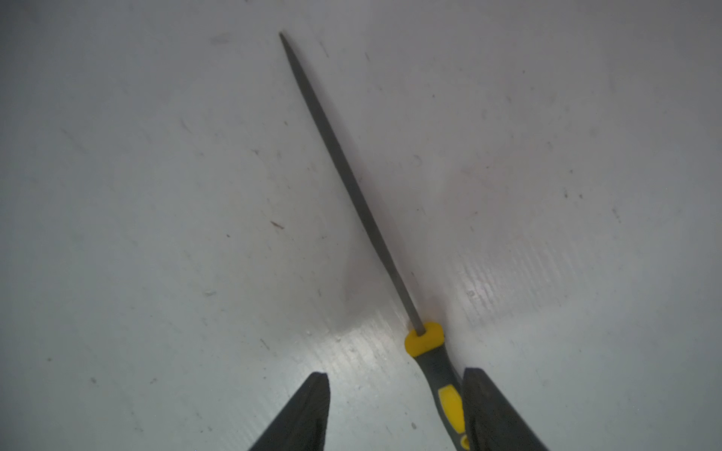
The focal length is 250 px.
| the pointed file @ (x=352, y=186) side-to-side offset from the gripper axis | left: 0.007 m |
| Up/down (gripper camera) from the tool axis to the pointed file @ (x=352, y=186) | up |
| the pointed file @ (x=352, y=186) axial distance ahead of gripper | 0.032 m |
